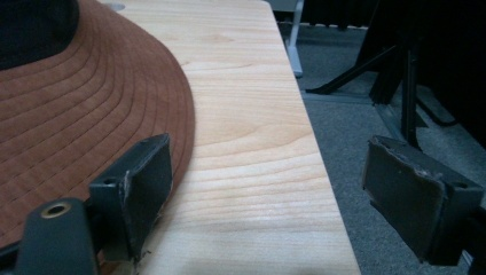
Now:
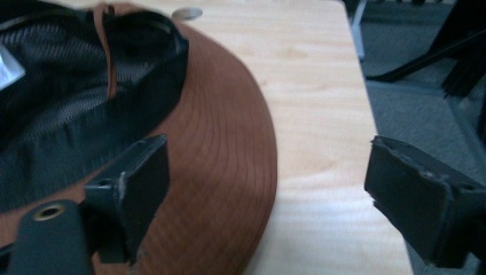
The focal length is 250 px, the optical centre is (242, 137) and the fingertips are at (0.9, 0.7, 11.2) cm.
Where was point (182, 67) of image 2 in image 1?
[66, 15]
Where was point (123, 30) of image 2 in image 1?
out of view
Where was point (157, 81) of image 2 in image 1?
[16, 20]
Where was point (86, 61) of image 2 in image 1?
out of view
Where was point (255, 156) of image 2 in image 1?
[167, 124]
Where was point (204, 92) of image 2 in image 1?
[106, 59]
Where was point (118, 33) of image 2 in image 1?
out of view
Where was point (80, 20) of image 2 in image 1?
out of view
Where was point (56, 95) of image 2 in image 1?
out of view
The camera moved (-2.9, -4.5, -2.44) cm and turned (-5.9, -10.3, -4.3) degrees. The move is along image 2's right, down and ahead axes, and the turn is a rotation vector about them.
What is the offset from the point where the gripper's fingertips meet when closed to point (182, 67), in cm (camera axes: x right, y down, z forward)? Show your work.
Match in image 1: (66, 15)
Lens distortion: small
With the camera's turn undone = (66, 15) rotated by (5.9, 10.3, 4.3) degrees = (128, -15)
Parallax in y = -15 - 67 = -82 px
Pixels from centre = -15 - 137 = -152 px
Depth = (focal length * move down - pixels from centre * move ahead) / parallax = (250 * (-4.5) - (-152) * (-2.44)) / (-82) = (-1125 - 370.88) / (-82) = -1495.88 / (-82) = 18.2 cm
Right of the camera = (x - centre x) * depth / focal length = (182 - 242) * 18.2 / 250 = -4.4 cm
Down from the camera = (y - centre y) * depth / focal length = (67 - 137) * 18.2 / 250 = -5.1 cm
Offset = (right, down, depth) - fingertips = (-4.4, -5.1, 18.2) - (0.9, 0.7, 11.2) = (-5.3, -5.8, 7.0) cm
Between the fingers? no
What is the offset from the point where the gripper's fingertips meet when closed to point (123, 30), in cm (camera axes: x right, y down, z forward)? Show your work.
Match in image 1: out of view, so can't triangulate
Depth: about 25.1 cm
Right of the camera: about -12.1 cm
Down from the camera: about -10.8 cm
Offset = (right, down, depth) - fingertips = (-12.1, -10.8, 25.1) - (0.9, 0.7, 11.2) = (-13.0, -11.5, 13.9) cm
Between the fingers? no
